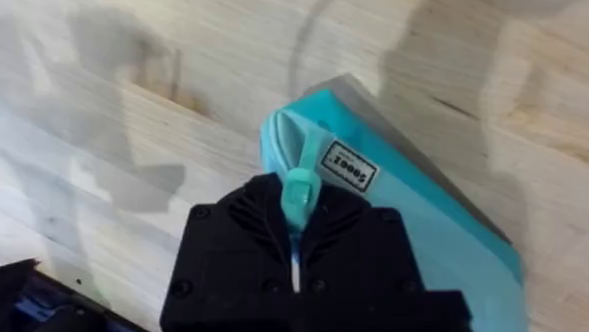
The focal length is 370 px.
Query: Along the viewing direction, how far away is the spot at x=20, y=180 (centimeters)?
Result: 41.1cm
Query: Compute the norm of the vector from the spot at x=570, y=280 to the spot at x=531, y=104. (Unit: centimeters)
Result: 14.5cm
Query: Judging from the image, how far is the spot at x=171, y=59 from the spot at x=565, y=161 (centimeters)?
Result: 30.8cm
Query: Measure how far the spot at x=15, y=184 and the spot at x=20, y=180 are from each other. (Unit: centimeters)
Result: 1.1cm
Query: Estimate the distance between the camera and the spot at x=15, y=184. (Unit: centimeters)
Result: 41.5cm
Query: What's the difference between how far the spot at x=570, y=280 is and how far the spot at x=531, y=104 is from the camera (centimeters)?
Result: 3.8cm
Query: The spot at x=171, y=59 or the spot at x=455, y=33: which one is nearer the camera?
Result: The spot at x=455, y=33
